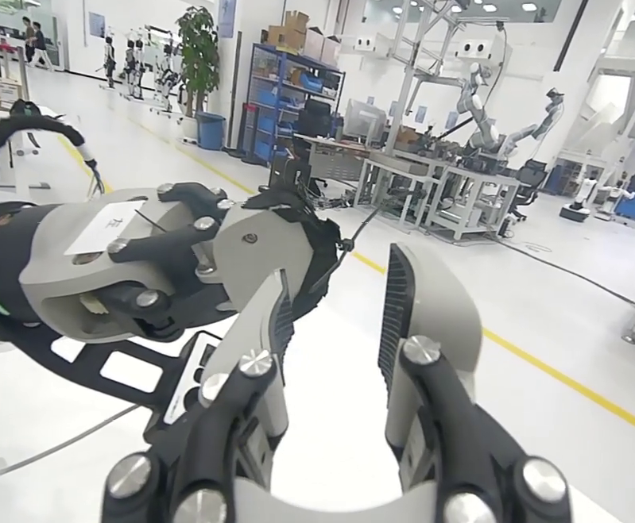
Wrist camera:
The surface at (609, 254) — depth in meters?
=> 4.67 meters
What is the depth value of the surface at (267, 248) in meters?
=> 0.14 meters
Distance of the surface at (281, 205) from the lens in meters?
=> 0.13 meters
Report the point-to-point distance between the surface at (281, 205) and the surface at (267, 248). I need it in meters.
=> 0.02 meters
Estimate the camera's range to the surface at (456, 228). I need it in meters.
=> 4.02 meters
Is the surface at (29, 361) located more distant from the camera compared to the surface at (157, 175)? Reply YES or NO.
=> NO
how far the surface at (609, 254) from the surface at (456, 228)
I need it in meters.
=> 2.55 meters
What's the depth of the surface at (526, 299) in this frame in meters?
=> 2.87 meters
